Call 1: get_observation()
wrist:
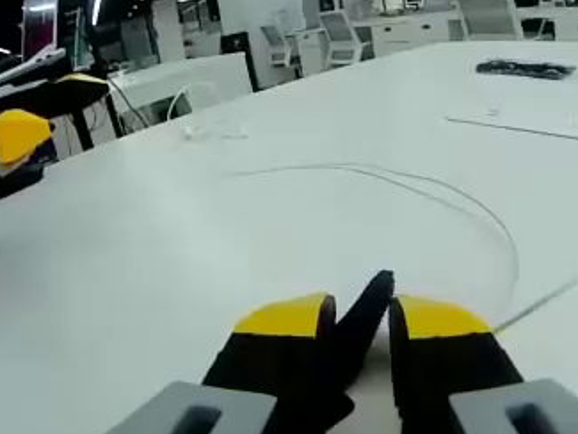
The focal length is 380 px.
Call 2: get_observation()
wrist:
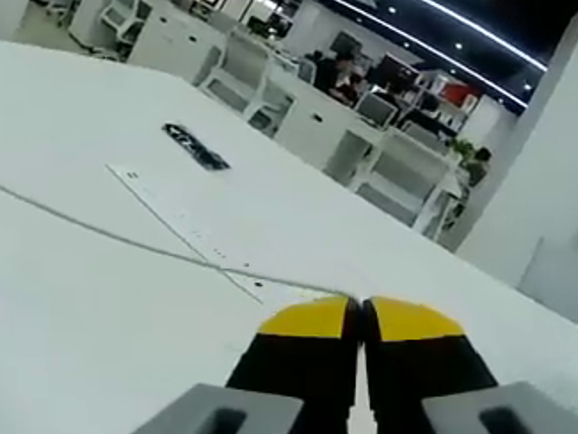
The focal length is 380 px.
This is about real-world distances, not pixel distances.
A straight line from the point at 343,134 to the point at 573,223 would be 162 cm long.
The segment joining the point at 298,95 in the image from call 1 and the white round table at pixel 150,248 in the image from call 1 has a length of 41 cm.
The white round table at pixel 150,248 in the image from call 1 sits 24 cm from the camera.
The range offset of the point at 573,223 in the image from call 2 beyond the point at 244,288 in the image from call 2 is 143 cm.
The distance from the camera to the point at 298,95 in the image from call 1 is 58 cm.
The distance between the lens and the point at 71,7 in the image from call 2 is 336 cm.
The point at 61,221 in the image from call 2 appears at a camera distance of 37 cm.
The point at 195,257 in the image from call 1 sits 22 cm from the camera.
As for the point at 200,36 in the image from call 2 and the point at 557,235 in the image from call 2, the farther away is the point at 200,36 in the image from call 2.
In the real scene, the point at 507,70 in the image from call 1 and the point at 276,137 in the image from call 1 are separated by 35 cm, point to point.
